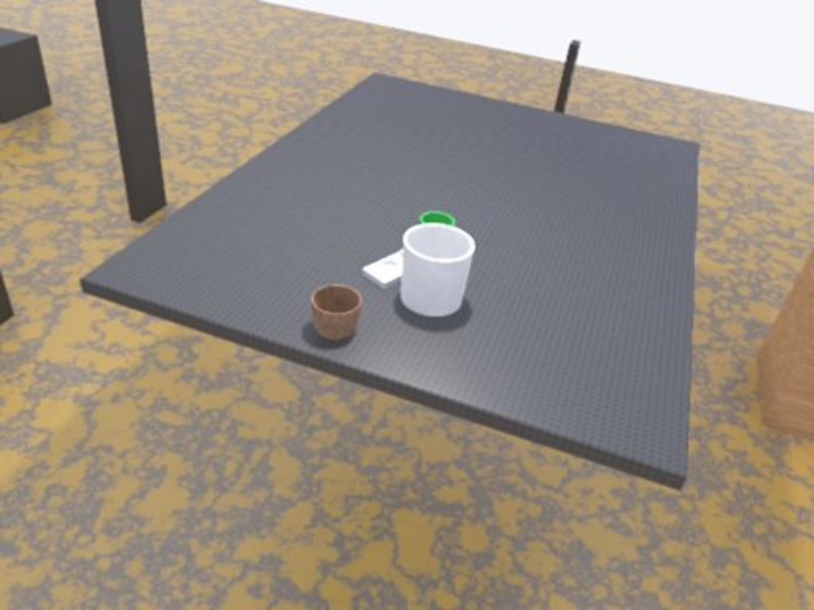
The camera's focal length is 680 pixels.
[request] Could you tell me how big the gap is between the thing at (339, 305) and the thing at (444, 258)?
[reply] Approx. 85mm.
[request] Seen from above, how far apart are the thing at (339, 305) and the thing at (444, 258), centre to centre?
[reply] Approx. 174mm.
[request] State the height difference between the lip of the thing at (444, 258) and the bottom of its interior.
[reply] Approx. 101mm.
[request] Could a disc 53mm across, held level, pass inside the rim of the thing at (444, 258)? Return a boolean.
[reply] True
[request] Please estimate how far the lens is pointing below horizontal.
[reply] Approx. 36°.
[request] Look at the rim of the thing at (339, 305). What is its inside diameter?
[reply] Approx. 69mm.
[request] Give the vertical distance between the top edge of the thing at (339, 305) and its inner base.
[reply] Approx. 47mm.
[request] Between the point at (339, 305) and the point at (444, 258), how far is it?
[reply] Approx. 196mm.
